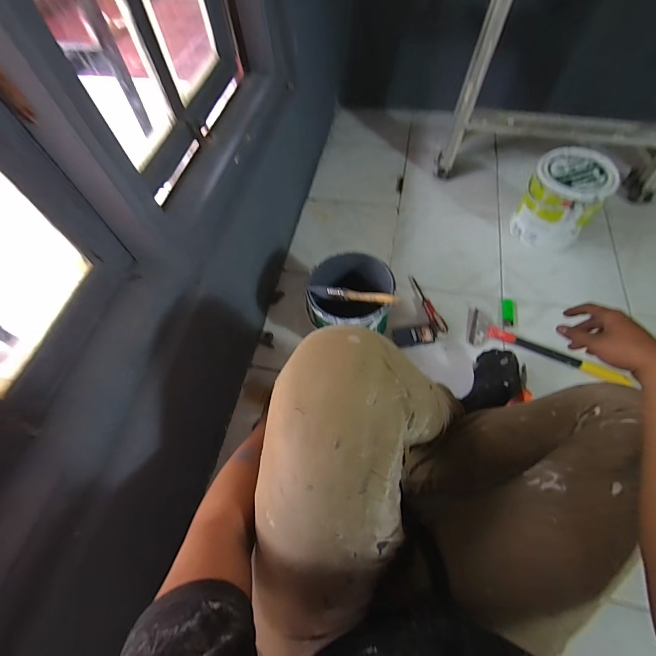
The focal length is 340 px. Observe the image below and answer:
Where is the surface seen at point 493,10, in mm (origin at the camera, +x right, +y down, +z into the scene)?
(398, -763, 822)

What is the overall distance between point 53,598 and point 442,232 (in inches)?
44.87

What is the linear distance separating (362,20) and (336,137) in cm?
43.6

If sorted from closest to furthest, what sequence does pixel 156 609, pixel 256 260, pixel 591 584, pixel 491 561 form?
pixel 156 609, pixel 591 584, pixel 491 561, pixel 256 260

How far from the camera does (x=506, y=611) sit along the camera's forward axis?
1.484 ft

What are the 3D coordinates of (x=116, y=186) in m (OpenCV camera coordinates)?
(-0.272, -0.182, 0.440)

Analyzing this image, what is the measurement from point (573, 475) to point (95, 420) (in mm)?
645

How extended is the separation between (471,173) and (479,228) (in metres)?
0.240

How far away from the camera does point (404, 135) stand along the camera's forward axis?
1.348m

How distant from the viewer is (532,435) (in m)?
0.495

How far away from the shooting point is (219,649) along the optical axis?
9.73 inches

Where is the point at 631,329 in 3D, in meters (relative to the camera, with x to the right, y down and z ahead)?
(0.420, 0.002, 0.472)

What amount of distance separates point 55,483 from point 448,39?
153.5 cm

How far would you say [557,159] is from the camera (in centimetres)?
87.7

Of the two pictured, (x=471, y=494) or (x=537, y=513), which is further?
(x=471, y=494)

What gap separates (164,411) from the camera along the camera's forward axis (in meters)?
0.544

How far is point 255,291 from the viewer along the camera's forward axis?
2.811 feet

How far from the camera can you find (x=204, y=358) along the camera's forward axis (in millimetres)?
668

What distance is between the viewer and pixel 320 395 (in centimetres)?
31.4

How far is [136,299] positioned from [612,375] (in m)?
0.900

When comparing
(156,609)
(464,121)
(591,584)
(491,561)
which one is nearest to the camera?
(156,609)

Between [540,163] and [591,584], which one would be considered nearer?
[591,584]

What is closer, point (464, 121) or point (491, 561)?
point (491, 561)
